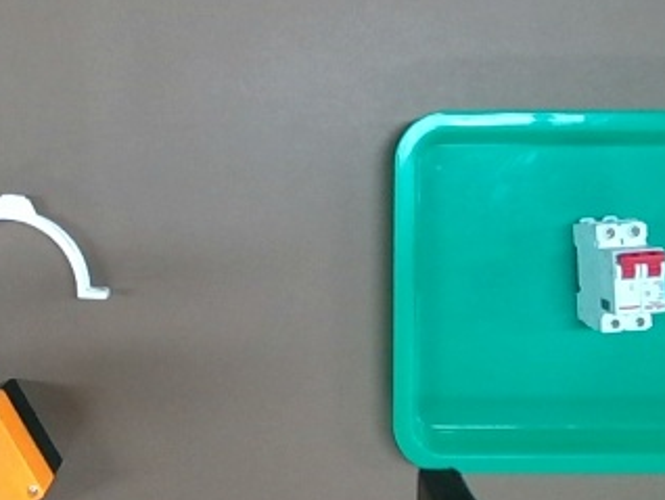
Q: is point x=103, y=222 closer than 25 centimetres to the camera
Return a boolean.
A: false
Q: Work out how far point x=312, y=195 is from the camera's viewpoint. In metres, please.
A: roughly 0.612 metres
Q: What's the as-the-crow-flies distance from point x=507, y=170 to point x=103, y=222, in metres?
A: roughly 0.307 metres
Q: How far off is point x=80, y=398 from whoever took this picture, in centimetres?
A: roughly 61.1 centimetres
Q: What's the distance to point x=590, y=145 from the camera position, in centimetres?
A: roughly 62.9 centimetres
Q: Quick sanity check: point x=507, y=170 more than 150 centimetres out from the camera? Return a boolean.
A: false
